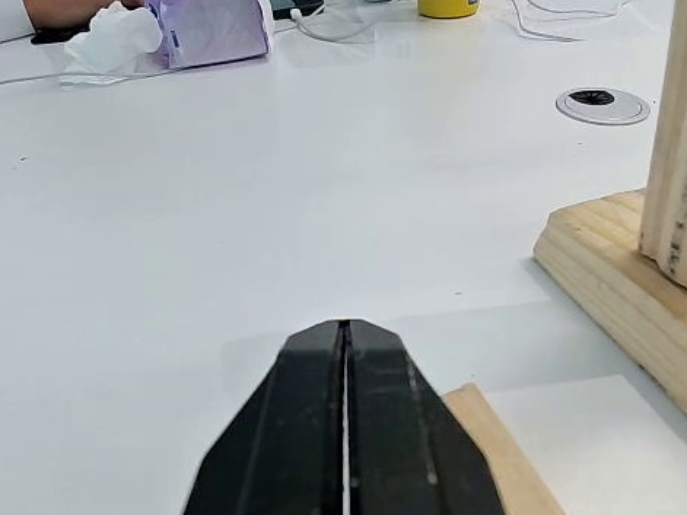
Of the spot at (x=115, y=196) and the spot at (x=305, y=10), the one in front from the camera's view is the spot at (x=115, y=196).
The distance from the camera to the spot at (x=3, y=209) is 0.264 m.
Measured from the camera, the farther of the spot at (x=113, y=241) and the spot at (x=413, y=78) is the spot at (x=413, y=78).
Relative to the camera, the spot at (x=124, y=110) sits at a depth of 0.373 m.
Seen from the camera, the spot at (x=167, y=16) lies at a depth of 0.429 m.
As the crow flies, the spot at (x=115, y=196) to the spot at (x=3, y=209) is 0.065 m.
